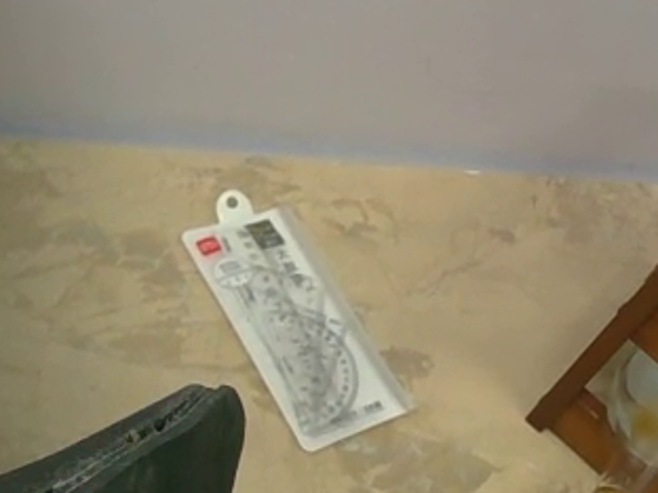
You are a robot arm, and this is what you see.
<question>What's the distance between the spot at pixel [519, 388] and the spot at pixel [621, 68]? (in centimetres)</question>
<answer>27.3 centimetres.</answer>
<question>Tell me the distance from the viewpoint to the spot at pixel [576, 243]. (in centimetres)</question>
<answer>74.2 centimetres.</answer>
<question>How far apart are the spot at pixel [138, 428] and the spot at pixel [576, 243] in real space, point to point? (in centimetres)</question>
<answer>65.8 centimetres.</answer>
<question>For this image, determine the depth of the spot at pixel [258, 184]. (in centimetres)</question>
<answer>68.0 centimetres.</answer>
<question>When you look at this photo, can you tell me which of the two, the spot at pixel [519, 388] or the spot at pixel [138, 428], is positioned farther away from the camera that took it?</question>
<answer>The spot at pixel [519, 388].</answer>
<question>From this vantage point, how far off is the spot at pixel [252, 97]? (in centimetres)</question>
<answer>65.9 centimetres.</answer>
<question>From where this photo was taken, how far away is the spot at pixel [119, 60]? (in centimetres)</question>
<answer>61.4 centimetres.</answer>
<question>Measure the spot at pixel [258, 184] to the spot at pixel [119, 60], straight line. (in centimetres)</question>
<answer>12.7 centimetres.</answer>
